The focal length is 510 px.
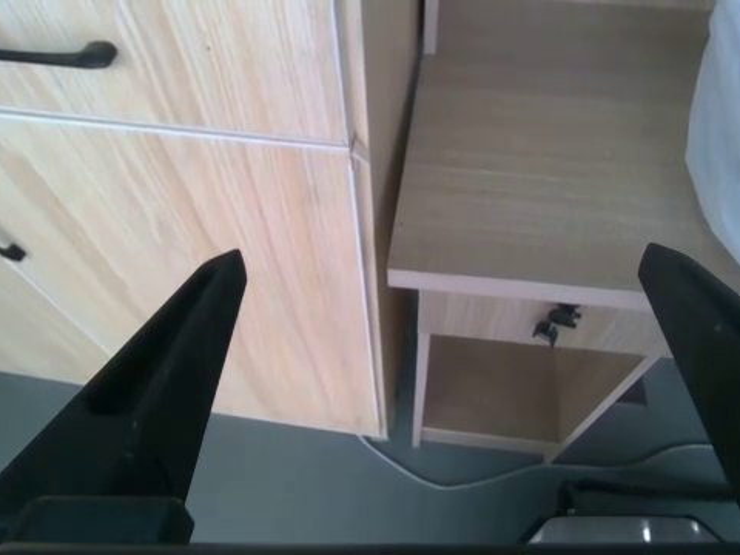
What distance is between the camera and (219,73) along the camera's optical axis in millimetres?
350

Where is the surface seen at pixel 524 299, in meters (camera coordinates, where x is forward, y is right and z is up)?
(0.484, 0.149, -0.022)

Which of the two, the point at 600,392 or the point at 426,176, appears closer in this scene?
the point at 426,176

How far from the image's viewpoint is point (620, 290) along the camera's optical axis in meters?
0.436

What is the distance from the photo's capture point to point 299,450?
1.091 meters

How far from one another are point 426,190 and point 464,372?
61.4 centimetres

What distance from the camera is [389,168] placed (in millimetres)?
516

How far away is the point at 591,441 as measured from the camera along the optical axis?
1.060 metres

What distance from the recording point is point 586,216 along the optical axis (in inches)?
19.07

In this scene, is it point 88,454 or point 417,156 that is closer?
point 88,454

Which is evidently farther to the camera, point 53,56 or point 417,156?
point 417,156

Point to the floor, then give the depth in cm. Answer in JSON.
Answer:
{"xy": [301, 494], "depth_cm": 104.2}

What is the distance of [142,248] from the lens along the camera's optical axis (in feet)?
1.826

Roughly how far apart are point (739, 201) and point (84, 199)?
0.591 metres

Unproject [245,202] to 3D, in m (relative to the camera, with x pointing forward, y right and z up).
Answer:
(0.461, -0.111, 0.066)

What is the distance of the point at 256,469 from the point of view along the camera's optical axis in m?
1.074

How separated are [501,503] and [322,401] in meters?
0.442

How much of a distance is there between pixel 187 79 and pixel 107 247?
283mm
